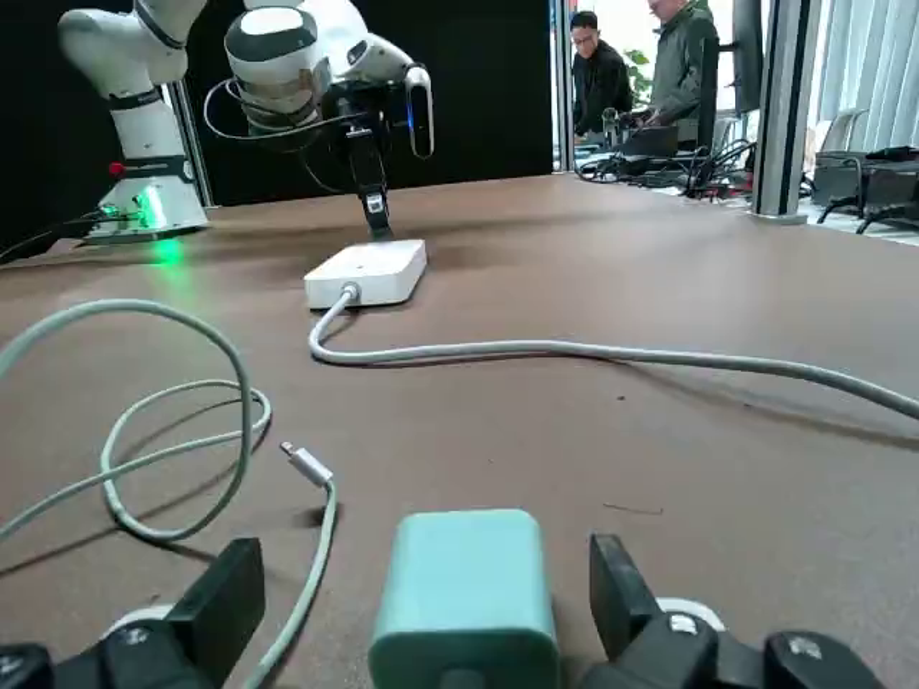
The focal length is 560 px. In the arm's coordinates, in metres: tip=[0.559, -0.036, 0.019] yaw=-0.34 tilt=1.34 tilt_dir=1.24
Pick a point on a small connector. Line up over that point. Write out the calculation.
Small connector: at (309, 462)
Going straight down, the gripper lands at: (430, 541)
Gap right in the picture: about -0.049 m
Gap up in the picture: about 0.056 m
Picture right, in the arm's axes = (cos(yaw), sin(yaw)) = (cos(-0.34), sin(-0.34)) = (0.943, -0.333)
Picture up, in the arm's axes = (-sin(yaw), cos(yaw)) = (0.333, 0.943)
Move = gap right * picture right + gap up * picture up = -0.049 * (0.943, -0.333) + 0.056 * (0.333, 0.943) = (-0.028, 0.069) m
Goal = tip + move = (0.559, -0.036) + (-0.028, 0.069) = (0.531, 0.033) m
Distance to move = sqrt((-0.028)^2 + 0.069^2) = 0.074 m
Lined up already (within 0.02 m)? 0.074 >= 0.02, so no
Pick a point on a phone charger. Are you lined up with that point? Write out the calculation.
Phone charger: at (463, 589)
Going straight down, the gripper lands at: (430, 541)
Gap right in the picture: about 0.010 m
Gap up in the picture: about -0.024 m
Picture right, in the arm's axes = (cos(yaw), sin(yaw)) = (cos(-0.34), sin(-0.34)) = (0.943, -0.333)
Picture up, in the arm's axes = (-sin(yaw), cos(yaw)) = (0.333, 0.943)
Move = gap right * picture right + gap up * picture up = 0.010 * (0.943, -0.333) + (-0.024) * (0.333, 0.943) = (0.001, -0.026) m
Goal = tip + move = (0.559, -0.036) + (0.001, -0.026) = (0.560, -0.062) m
Distance to move = sqrt(0.001^2 + (-0.026)^2) = 0.026 m
Lined up (within 0.02 m)? 0.026 >= 0.02, so no
